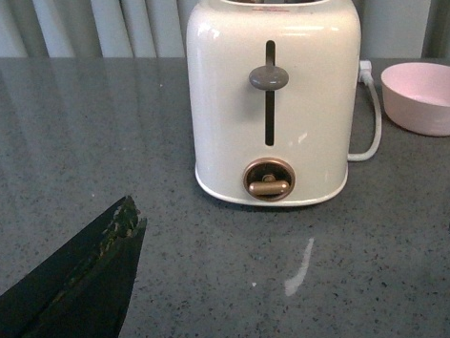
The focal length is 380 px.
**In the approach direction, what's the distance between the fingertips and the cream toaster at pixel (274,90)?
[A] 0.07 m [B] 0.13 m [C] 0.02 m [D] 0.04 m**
[B] 0.13 m

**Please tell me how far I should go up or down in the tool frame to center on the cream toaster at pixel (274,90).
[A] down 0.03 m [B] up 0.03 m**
[A] down 0.03 m

